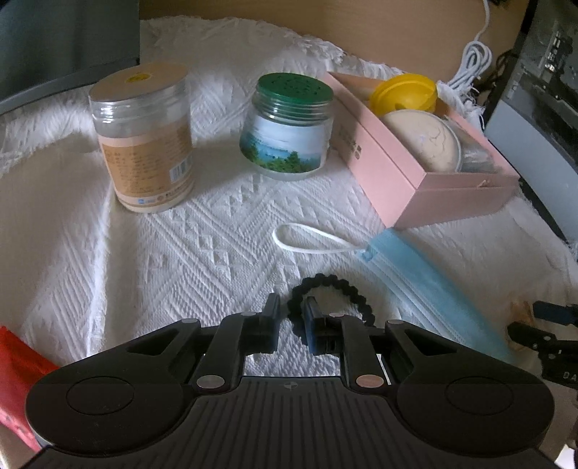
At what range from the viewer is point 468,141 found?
0.244 m

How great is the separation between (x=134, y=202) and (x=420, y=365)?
8.27 inches

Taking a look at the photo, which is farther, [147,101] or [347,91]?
[347,91]

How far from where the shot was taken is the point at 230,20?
0.813 ft

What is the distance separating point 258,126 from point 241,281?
0.122 m

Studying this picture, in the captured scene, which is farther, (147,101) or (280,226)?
(280,226)

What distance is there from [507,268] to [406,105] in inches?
9.10

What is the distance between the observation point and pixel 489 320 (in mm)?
185

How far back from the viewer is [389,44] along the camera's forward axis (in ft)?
1.062

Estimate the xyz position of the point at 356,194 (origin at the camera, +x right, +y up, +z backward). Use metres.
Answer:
(0.063, 0.041, -0.249)

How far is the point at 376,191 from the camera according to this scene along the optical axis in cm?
23.5

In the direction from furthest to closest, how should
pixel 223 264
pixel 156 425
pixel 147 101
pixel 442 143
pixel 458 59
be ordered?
pixel 458 59
pixel 442 143
pixel 223 264
pixel 147 101
pixel 156 425

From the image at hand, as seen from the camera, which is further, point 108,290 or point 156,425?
point 108,290

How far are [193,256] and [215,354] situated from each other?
0.121 meters

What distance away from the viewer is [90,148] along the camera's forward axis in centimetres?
22.3

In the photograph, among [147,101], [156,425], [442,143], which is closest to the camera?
[156,425]

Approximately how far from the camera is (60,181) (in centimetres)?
19.2

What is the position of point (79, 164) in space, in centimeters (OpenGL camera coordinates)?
(-21.7, 7.6, -20.9)

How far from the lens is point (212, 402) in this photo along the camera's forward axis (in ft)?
0.169

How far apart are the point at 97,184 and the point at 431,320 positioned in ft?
1.008

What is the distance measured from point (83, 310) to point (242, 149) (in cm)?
18.7

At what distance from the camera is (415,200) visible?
19.7 cm

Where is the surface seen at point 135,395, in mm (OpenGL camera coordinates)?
(-36, -37, -48)
